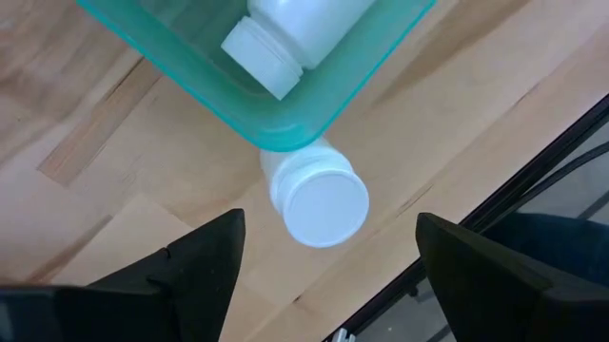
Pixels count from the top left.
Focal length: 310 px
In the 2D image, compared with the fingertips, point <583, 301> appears lower.
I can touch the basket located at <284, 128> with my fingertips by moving 1.9 centimetres left, 2.9 centimetres up and 3.2 centimetres forward.
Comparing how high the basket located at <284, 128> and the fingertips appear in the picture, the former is higher.
